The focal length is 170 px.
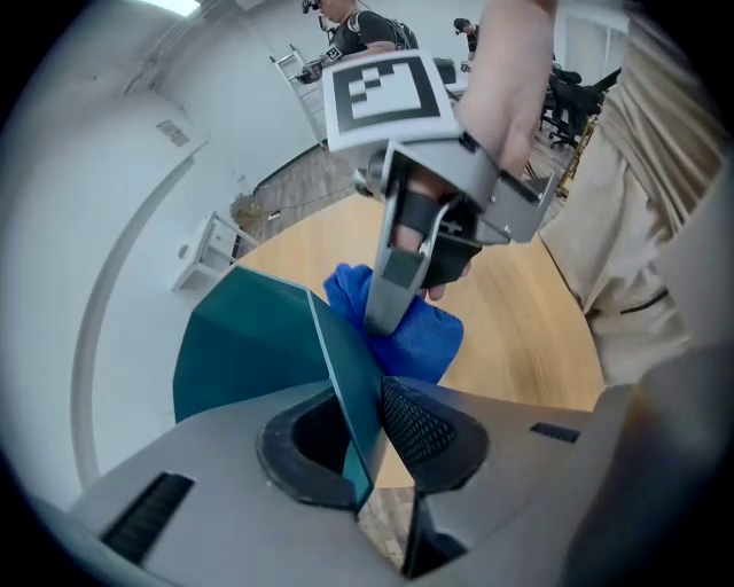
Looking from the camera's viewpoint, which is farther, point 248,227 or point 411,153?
point 248,227

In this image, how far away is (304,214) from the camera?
6.570ft

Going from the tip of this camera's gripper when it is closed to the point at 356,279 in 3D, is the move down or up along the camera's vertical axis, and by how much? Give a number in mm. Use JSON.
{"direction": "up", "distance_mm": 65}

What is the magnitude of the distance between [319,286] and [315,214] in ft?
1.014

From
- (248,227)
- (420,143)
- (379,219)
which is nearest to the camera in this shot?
(420,143)

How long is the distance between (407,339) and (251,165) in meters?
4.278

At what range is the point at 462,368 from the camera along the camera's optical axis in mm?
301

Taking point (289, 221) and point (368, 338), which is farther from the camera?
point (289, 221)

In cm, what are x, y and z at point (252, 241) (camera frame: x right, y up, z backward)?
(-153.3, 68.5, -200.2)

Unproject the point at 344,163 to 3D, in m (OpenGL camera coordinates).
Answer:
(-0.356, 1.909, -2.195)

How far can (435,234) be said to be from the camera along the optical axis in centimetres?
9.9

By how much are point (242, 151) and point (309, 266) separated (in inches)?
151.62

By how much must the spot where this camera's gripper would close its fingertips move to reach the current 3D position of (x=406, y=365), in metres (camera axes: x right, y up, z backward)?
(0.025, -0.009, -0.033)

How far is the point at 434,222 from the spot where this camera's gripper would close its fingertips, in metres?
0.101

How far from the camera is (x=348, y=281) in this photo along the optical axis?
140 millimetres

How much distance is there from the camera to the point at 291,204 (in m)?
2.216

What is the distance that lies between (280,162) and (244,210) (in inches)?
53.61

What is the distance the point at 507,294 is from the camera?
31.6 cm

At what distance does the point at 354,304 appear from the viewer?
141 millimetres

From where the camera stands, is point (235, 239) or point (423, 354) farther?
point (235, 239)

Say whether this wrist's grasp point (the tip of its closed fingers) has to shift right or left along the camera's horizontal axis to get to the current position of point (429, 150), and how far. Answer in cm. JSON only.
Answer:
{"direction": "right", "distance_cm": 2.1}

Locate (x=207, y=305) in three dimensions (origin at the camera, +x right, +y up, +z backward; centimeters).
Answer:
(-15.4, -1.2, -13.0)

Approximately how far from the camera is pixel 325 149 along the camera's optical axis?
8.671 feet

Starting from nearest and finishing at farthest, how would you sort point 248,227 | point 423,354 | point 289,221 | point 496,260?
1. point 423,354
2. point 496,260
3. point 289,221
4. point 248,227

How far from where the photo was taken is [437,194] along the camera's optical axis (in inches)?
3.49

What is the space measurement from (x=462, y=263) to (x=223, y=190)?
12.350ft

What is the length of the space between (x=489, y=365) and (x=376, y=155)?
377 millimetres
